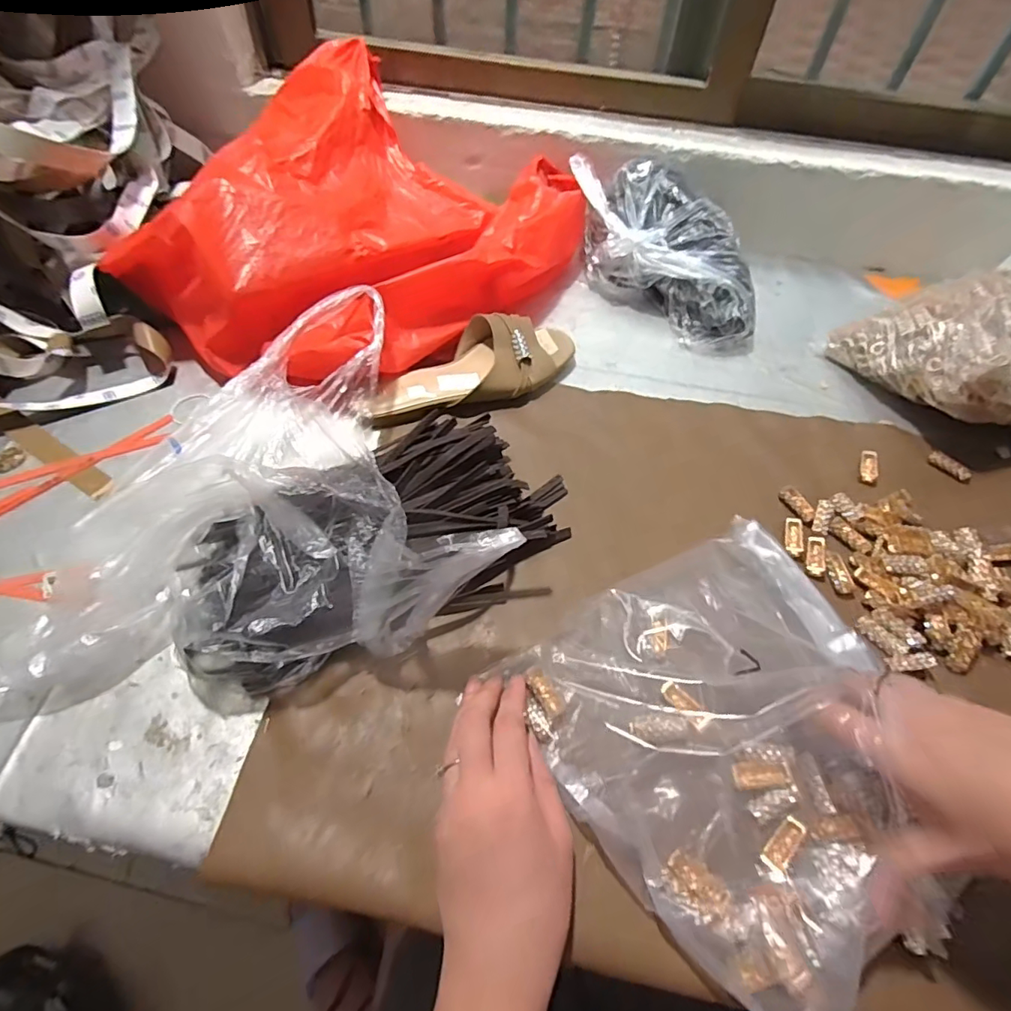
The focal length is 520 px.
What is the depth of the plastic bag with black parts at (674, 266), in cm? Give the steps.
Opposite edges: (572, 156), (749, 347)
Actual size ≈ 31.2 cm
Apparent size = √((749 - 572)² + (347 - 156)²) = 260 px
Distance from the camera = focal length × actual size / apparent size = 520 × 31.2 / 260 = 62.4 cm
